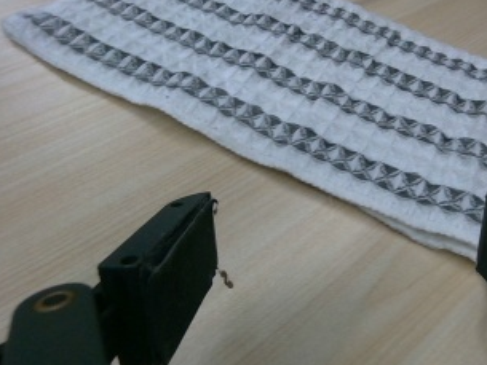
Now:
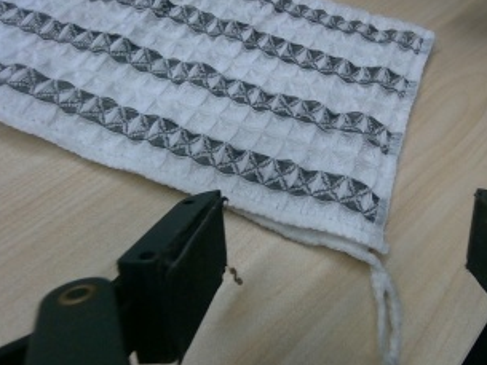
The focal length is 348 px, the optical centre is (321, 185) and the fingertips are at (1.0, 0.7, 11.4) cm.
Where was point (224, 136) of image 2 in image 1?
[356, 147]
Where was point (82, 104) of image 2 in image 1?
[235, 109]
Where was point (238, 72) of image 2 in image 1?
[362, 94]
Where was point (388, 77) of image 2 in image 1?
out of view
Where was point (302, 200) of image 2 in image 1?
[429, 208]
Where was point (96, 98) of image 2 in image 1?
[246, 105]
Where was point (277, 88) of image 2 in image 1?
[396, 111]
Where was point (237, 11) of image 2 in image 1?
[356, 42]
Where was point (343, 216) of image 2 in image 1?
[468, 225]
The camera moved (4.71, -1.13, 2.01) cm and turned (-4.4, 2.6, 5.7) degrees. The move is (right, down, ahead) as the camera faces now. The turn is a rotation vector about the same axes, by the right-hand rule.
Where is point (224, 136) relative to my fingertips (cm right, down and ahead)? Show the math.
In image 1: (356, 147)
Lens distortion: small
Without the rotation = (356, 147) rotated by (4.4, -2.6, -5.7) degrees = (335, 117)
Parallax in x = 335 - 224 = 111 px
Pixels from centre = 335 - 321 = 14 px
Depth = (focal length × move right - pixels from centre × move ahead) / parallax = (348 × 4.71 - 14 × 2.01) / 111 = (1639.08 - 28.14) / 111 = 1610.94 / 111 = 14.5 cm
Right of the camera = (x - centre x) × depth / focal length = (224 - 321) × 14.5 / 348 = -4.0 cm
Down from the camera = (y - centre y) × depth / focal length = (136 - 185) × 14.5 / 348 = -2.0 cm
Offset = (right, down, depth) - fingertips = (-4.0, -2.0, 14.5) - (1.0, 0.7, 11.4) = (-5.0, -2.7, 3.1) cm
Between the fingers? no
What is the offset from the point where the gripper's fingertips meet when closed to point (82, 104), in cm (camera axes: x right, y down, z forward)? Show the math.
In image 1: (235, 109)
Lens distortion: small
Without the rotation = (235, 109) rotated by (4.4, -2.6, -5.7) degrees = (207, 89)
Parallax in x = 207 - 82 = 125 px
Pixels from centre = 207 - 321 = -114 px
Depth = (focal length × move right - pixels from centre × move ahead) / parallax = (348 × 4.71 - (-114) × 2.01) / 125 = (1639.08 - (-229.14)) / 125 = 1868.22 / 125 = 14.9 cm
Right of the camera = (x - centre x) × depth / focal length = (82 - 321) × 14.9 / 348 = -10.2 cm
Down from the camera = (y - centre y) × depth / focal length = (104 - 185) × 14.9 / 348 = -3.5 cm
Offset = (right, down, depth) - fingertips = (-10.2, -3.5, 14.9) - (1.0, 0.7, 11.4) = (-11.2, -4.2, 3.5) cm
Between the fingers? no
